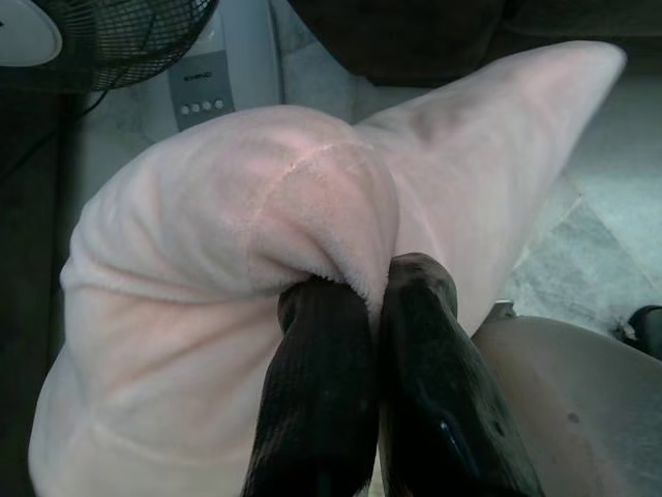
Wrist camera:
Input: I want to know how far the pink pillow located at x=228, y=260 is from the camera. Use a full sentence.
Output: The pink pillow located at x=228, y=260 appears at a camera distance of 8.1 cm.
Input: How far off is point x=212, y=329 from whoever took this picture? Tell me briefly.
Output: Point x=212, y=329 appears at a camera distance of 10.8 cm.
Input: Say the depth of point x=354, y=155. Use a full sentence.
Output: Seen from the camera, point x=354, y=155 lies at a depth of 7.6 cm.
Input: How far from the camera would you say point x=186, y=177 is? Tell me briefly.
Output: Point x=186, y=177 sits 8.8 cm from the camera.
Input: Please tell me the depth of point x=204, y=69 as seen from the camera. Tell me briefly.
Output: The image puts point x=204, y=69 at a depth of 61.0 cm.
